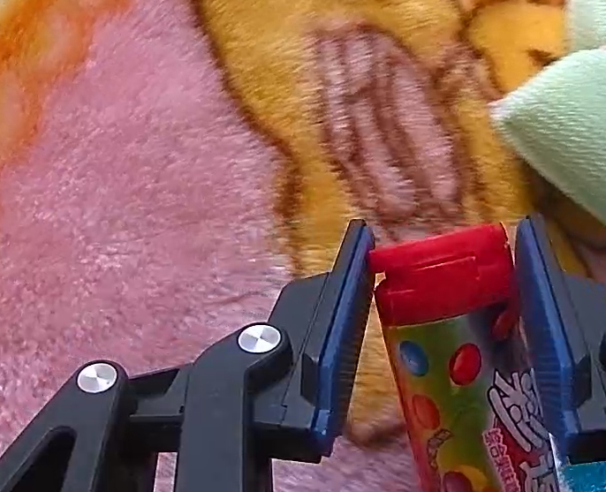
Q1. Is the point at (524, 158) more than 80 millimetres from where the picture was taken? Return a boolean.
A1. True

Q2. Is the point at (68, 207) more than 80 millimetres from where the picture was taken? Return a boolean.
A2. True

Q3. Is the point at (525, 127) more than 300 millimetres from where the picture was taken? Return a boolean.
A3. False

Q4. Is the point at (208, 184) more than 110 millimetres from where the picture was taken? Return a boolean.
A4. True

